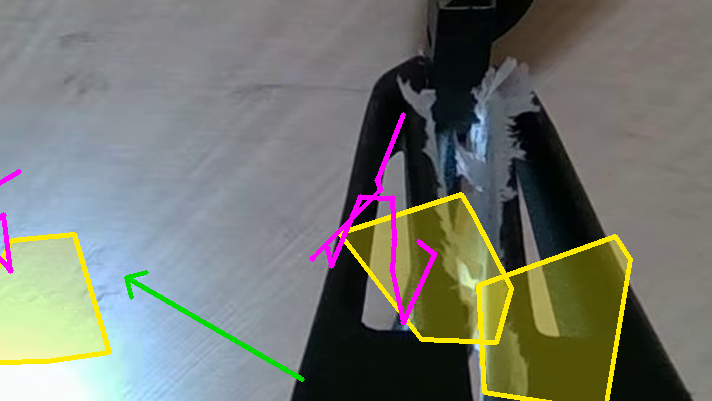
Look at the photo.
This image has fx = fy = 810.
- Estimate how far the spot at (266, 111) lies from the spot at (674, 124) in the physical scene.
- 2.4 inches
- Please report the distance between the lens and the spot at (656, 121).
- 4.7 inches
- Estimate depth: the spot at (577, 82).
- 4.5 inches
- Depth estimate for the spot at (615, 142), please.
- 4.8 inches
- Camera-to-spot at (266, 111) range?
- 4.8 inches
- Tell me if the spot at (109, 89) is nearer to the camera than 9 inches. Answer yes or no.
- yes
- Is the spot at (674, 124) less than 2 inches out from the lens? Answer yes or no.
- no
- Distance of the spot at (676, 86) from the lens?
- 4.5 inches
